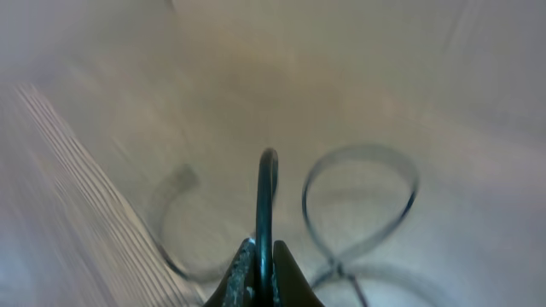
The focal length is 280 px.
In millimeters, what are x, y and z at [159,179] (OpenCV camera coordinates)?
(-155, 38, 384)

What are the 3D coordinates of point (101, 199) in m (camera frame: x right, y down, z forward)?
(-0.235, 0.066, 0.384)

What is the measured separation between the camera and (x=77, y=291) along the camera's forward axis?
0.313 m

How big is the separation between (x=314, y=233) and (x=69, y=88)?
0.582 meters

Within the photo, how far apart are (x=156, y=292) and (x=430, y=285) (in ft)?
0.901

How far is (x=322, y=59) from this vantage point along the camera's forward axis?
0.469 meters

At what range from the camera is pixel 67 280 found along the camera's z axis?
1.059 ft

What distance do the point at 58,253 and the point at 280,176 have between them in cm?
29.7

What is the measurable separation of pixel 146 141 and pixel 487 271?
45.1cm

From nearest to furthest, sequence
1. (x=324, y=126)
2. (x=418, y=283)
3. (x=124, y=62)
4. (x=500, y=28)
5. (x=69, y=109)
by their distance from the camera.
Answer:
1. (x=418, y=283)
2. (x=500, y=28)
3. (x=324, y=126)
4. (x=69, y=109)
5. (x=124, y=62)

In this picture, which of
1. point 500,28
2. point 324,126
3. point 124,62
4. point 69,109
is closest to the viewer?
point 500,28

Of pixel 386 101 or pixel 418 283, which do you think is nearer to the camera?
pixel 418 283

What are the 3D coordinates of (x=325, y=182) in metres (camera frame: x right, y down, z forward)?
(0.066, 0.037, 0.333)

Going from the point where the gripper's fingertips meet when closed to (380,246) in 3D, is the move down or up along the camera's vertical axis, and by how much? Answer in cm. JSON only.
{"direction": "down", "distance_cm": 6.1}

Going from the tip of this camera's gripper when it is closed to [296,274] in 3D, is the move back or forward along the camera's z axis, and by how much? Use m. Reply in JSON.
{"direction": "back", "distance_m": 0.026}

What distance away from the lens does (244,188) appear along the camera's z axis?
13.81 inches

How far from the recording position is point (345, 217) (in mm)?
304

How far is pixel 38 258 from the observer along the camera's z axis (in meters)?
0.347

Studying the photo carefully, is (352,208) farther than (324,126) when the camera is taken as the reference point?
No

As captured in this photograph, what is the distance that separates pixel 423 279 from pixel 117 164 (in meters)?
0.420

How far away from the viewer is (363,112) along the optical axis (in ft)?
1.267

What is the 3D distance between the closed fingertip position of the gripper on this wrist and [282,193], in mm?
242

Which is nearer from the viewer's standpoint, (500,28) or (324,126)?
(500,28)

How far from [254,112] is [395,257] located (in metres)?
0.270

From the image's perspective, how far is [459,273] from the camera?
254 millimetres

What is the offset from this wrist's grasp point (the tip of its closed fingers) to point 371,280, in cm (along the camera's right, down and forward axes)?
(9.7, 8.8, 16.9)

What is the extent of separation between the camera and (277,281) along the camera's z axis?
6.6 cm
